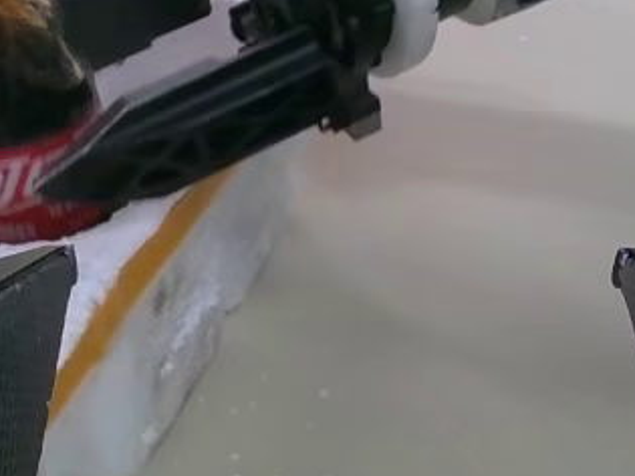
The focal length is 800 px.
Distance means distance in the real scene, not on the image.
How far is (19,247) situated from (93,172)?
0.125 ft

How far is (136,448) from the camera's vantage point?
0.253m

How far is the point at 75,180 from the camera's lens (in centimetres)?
18.7

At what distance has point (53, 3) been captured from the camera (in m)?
0.199

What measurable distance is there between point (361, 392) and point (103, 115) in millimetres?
149

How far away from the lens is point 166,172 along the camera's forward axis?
7.58 inches

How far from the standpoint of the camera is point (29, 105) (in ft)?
0.651

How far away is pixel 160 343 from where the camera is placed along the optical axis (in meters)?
0.239

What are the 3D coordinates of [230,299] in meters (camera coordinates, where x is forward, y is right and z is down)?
(0.300, -0.033, 0.023)

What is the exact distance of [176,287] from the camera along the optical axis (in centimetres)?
23.5

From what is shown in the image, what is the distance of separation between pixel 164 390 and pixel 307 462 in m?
0.055

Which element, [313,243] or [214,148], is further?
[313,243]

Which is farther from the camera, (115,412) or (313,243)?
(313,243)

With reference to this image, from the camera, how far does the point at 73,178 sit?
0.187 m

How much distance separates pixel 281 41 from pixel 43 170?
6.7 cm

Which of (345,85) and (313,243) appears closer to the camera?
(345,85)

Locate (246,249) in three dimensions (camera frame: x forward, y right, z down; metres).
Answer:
(0.295, -0.026, 0.004)

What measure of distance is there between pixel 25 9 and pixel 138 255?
0.067 m

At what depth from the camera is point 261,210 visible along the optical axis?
30.1 cm

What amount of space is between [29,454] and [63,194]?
0.115m

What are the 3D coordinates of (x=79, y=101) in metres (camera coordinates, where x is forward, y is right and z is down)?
(0.207, -0.063, -0.036)
